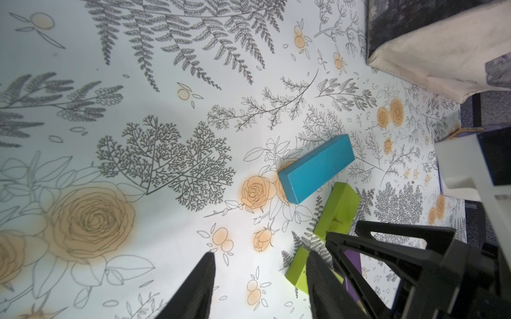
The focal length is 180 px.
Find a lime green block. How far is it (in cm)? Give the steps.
Position in the image: (341, 206)
Opposite edges: (324, 207), (352, 219)
Size in pixels = √((352 - 324)² + (219 - 207)²) = 30 px
Physical size ≈ 3.3 cm
Distance = focal length × physical size / size in pixels = 180 × 3.3 / 30 = 19.8 cm
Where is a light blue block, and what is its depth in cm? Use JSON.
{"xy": [306, 175], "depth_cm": 16.2}
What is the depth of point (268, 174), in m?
0.160
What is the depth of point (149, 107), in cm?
11.6
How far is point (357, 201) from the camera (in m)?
0.195
